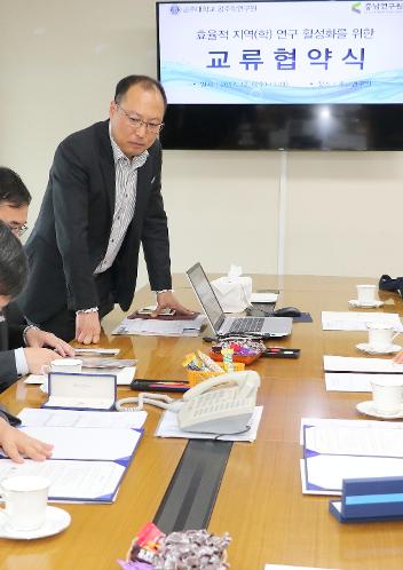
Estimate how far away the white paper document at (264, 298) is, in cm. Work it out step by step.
Opposite edges: (250, 297), (278, 297)
Real size ≈ 11.4 cm
Apparent size = 278 - 250 = 28 px
Focal length ≈ 850 px
Distance from the camera = focal length · real size / apparent size = 850 · 11.4 / 28 = 346.1 cm
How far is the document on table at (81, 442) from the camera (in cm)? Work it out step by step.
Opposite edges: (21, 429), (142, 434)
Real size ≈ 25.2 cm
Apparent size = √((142 - 21)² + (434 - 429)²) = 121 px
Distance from the camera = focal length · real size / apparent size = 850 · 25.2 / 121 = 177.0 cm
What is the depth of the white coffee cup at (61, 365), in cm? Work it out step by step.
Opposite edges: (47, 366), (82, 365)
Real size ≈ 9.3 cm
Apparent size = √((82 - 47)² + (366 - 365)²) = 35 px
Distance from the camera = focal length · real size / apparent size = 850 · 9.3 / 35 = 225.9 cm
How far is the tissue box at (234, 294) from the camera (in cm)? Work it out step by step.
Opposite edges: (211, 285), (252, 285)
Real size ≈ 15.8 cm
Apparent size = 252 - 211 = 41 px
Distance from the camera = focal length · real size / apparent size = 850 · 15.8 / 41 = 327.6 cm
